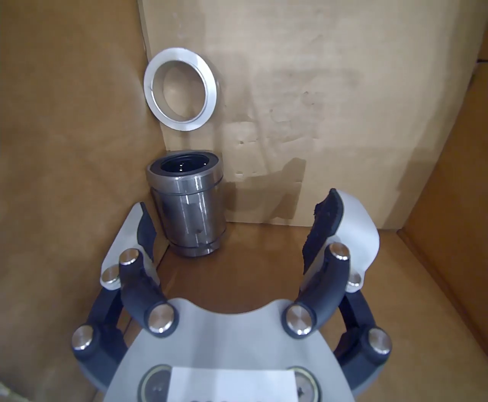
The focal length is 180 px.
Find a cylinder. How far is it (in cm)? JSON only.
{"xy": [185, 180], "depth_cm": 10.9}
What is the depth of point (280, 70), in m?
0.112
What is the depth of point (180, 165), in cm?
13.5
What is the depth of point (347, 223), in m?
0.082
